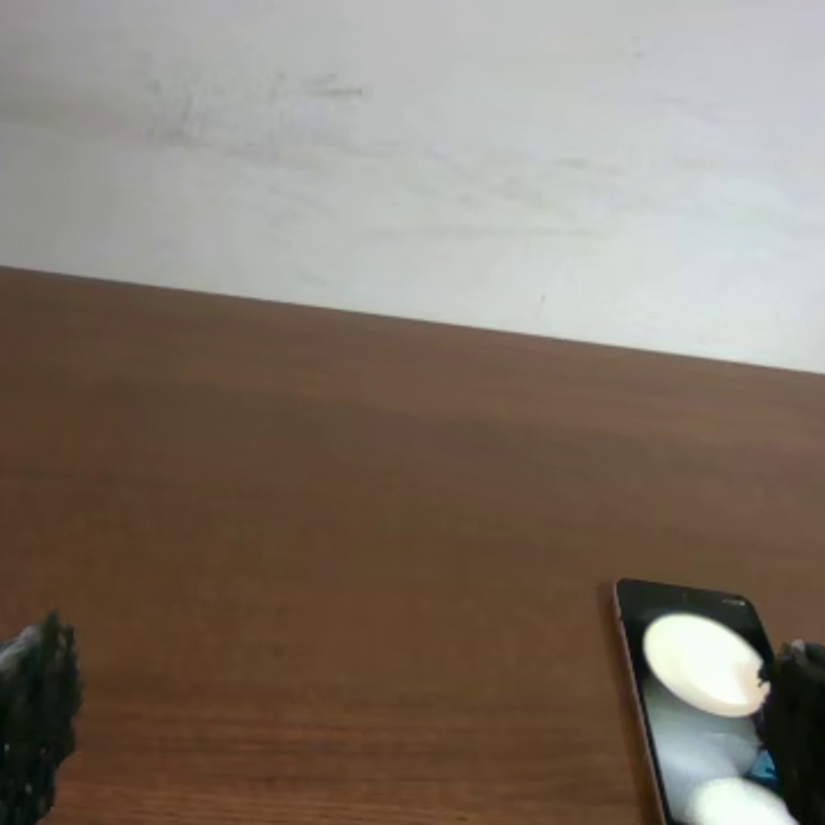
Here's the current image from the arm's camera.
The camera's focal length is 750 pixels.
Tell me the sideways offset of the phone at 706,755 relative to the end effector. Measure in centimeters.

It comes to 10.7 centimeters right.

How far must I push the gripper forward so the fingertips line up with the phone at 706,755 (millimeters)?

Roughly 131 millimeters.

